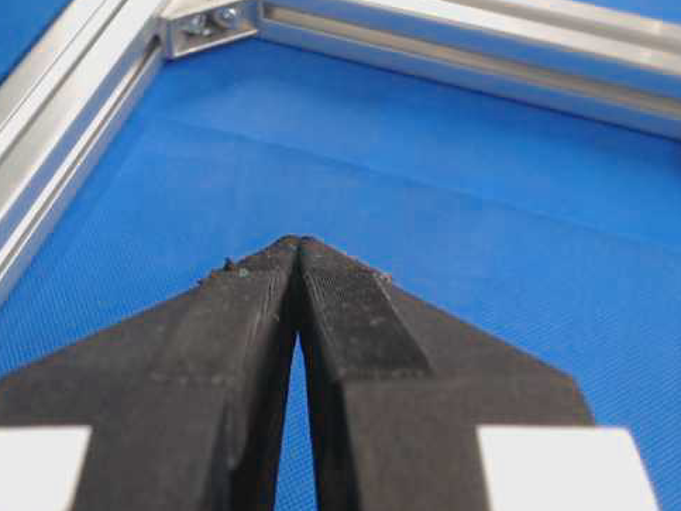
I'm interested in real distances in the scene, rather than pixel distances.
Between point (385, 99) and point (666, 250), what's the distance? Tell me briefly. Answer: ~112 mm
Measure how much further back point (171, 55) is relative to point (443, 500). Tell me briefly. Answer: 268 mm behind.
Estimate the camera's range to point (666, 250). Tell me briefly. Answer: The camera is 298 mm from point (666, 250).
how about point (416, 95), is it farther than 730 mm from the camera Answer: No
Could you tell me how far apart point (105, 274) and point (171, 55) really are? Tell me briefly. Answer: 101 mm or so.
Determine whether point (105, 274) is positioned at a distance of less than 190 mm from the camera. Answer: No
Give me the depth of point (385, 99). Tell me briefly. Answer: Roughly 335 mm from the viewpoint.
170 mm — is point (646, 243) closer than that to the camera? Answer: No
